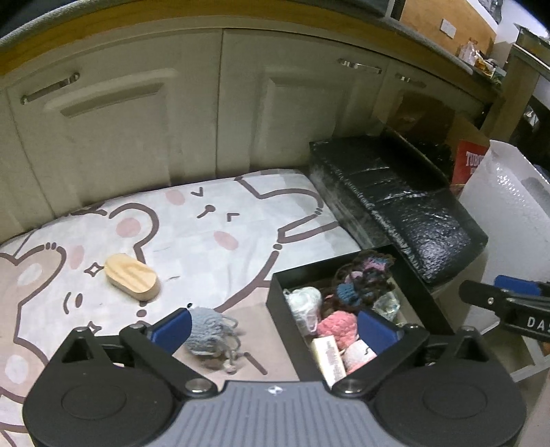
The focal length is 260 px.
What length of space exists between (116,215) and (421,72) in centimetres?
73.1

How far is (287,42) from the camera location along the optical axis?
1.022ft

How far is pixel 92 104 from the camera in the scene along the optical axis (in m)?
0.263

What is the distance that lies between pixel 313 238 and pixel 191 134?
0.905 feet

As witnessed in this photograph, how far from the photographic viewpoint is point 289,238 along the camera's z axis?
419 mm

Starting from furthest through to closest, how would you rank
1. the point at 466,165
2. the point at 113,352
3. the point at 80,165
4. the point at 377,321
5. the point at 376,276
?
the point at 466,165 → the point at 80,165 → the point at 376,276 → the point at 377,321 → the point at 113,352

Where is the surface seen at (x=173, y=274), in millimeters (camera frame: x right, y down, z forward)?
(-143, 34, 344)

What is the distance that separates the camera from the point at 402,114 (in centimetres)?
52.7

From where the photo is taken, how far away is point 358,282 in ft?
0.949

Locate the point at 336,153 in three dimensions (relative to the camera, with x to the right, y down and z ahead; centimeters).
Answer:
(12.2, -18.9, 46.6)

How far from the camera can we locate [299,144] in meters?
0.507

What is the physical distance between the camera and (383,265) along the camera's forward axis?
28.3cm

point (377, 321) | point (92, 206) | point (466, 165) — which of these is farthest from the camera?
point (466, 165)

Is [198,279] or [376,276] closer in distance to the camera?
[376,276]

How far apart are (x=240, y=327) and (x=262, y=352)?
43 millimetres

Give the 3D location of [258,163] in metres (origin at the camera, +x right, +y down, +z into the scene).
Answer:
(-0.032, -0.179, 0.508)

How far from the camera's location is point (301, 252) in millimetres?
404

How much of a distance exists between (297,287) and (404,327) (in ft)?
0.764

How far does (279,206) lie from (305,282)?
0.183m

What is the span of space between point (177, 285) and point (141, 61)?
1.083 feet

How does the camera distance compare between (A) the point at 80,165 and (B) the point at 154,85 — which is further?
(A) the point at 80,165

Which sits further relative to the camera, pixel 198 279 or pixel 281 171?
pixel 281 171

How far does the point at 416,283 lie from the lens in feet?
1.052
